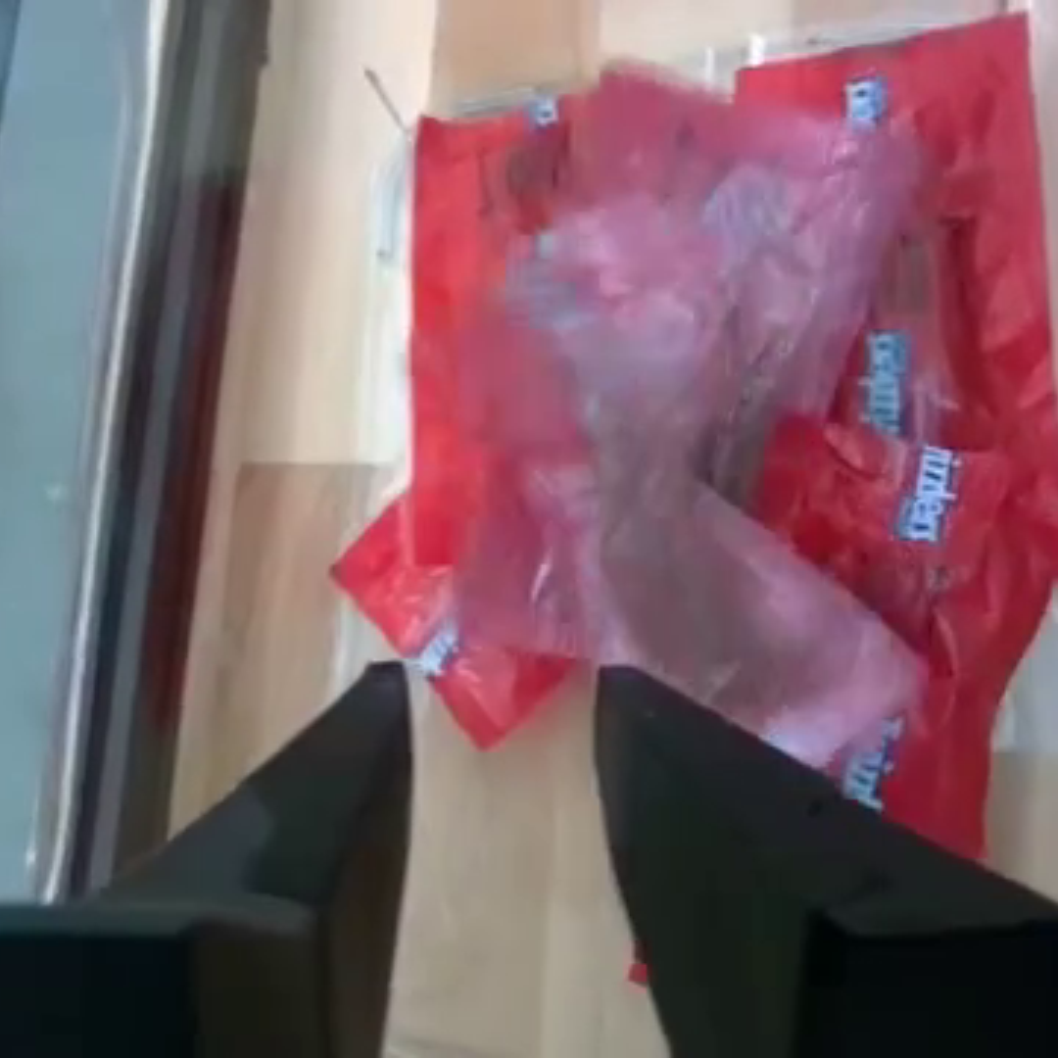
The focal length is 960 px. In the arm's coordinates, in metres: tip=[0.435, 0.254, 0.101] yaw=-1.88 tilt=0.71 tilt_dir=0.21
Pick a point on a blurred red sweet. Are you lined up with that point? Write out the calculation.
Blurred red sweet: pixel (677, 442)
Going straight down, the gripper lands at: (654, 738)
Gap right in the picture: about 0.012 m
Gap up in the picture: about 0.053 m
Picture right, in the arm's axes = (cos(yaw), sin(yaw)) = (cos(-1.88), sin(-1.88)) = (-0.304, -0.953)
Picture up, in the arm's axes = (-sin(yaw), cos(yaw)) = (0.953, -0.304)
Move = gap right * picture right + gap up * picture up = 0.012 * (-0.304, -0.953) + 0.053 * (0.953, -0.304) = (0.047, -0.028) m
Goal = tip + move = (0.435, 0.254) + (0.047, -0.028) = (0.482, 0.226) m
Length of the move = sqrt(0.047^2 + (-0.028)^2) = 0.055 m
Lined up (within 0.02 m)? 0.055 >= 0.02, so no
